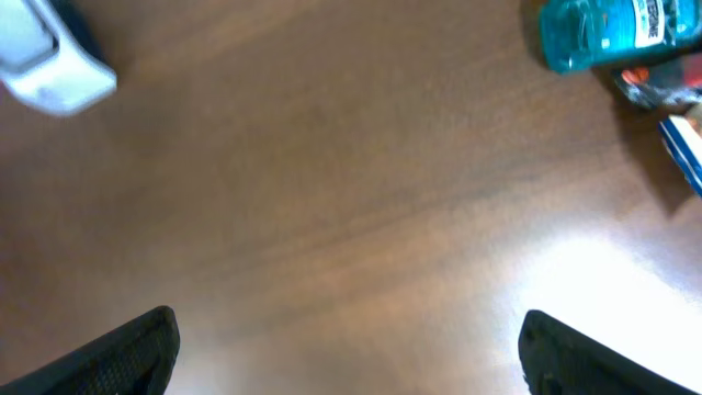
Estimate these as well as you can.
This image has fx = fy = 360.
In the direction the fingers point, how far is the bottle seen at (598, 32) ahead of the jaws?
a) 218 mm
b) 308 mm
b
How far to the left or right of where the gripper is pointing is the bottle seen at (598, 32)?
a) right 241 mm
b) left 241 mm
a
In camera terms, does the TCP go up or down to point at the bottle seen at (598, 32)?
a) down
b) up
b
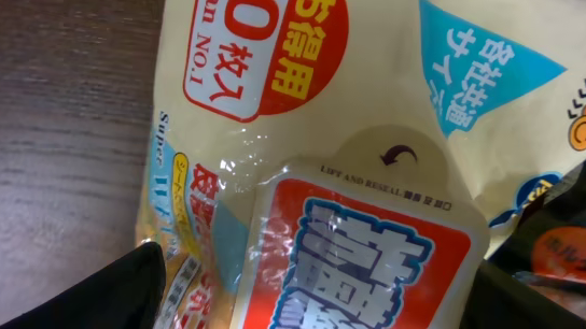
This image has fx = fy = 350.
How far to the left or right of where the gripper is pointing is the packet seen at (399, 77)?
right 19 mm
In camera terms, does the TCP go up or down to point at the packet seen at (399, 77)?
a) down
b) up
b
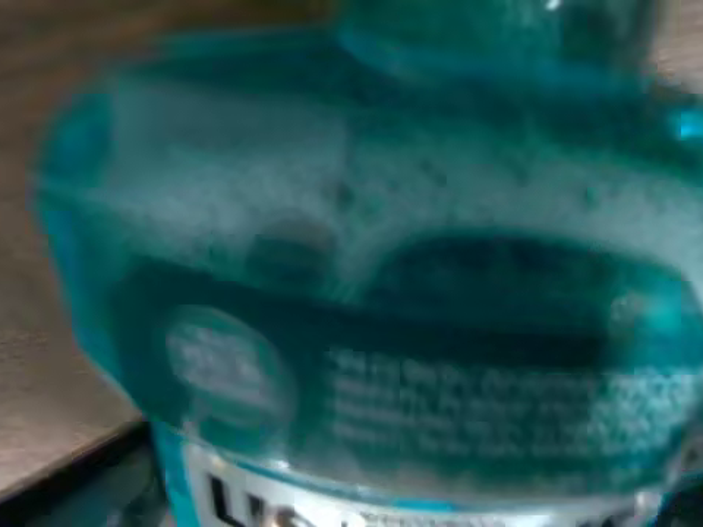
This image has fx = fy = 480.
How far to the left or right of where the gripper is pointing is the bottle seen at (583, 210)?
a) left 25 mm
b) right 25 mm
b
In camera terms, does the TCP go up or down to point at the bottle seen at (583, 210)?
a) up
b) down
a
